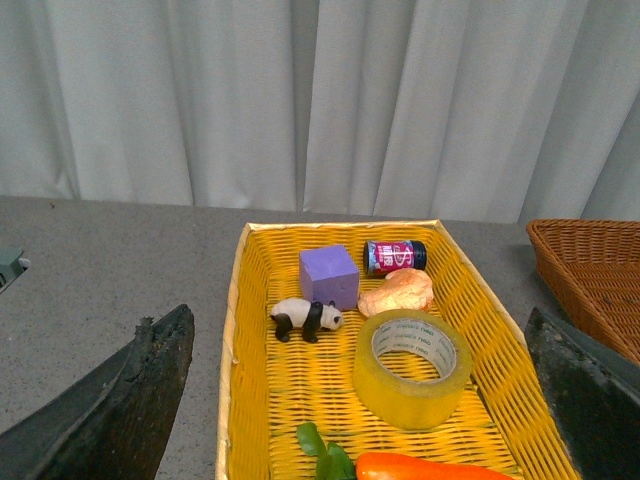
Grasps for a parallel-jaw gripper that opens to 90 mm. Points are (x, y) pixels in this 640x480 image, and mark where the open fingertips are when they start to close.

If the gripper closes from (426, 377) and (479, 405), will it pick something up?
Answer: Yes

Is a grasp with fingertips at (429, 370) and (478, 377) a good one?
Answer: Yes

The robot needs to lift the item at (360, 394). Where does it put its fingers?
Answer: [[433, 376], [476, 390]]

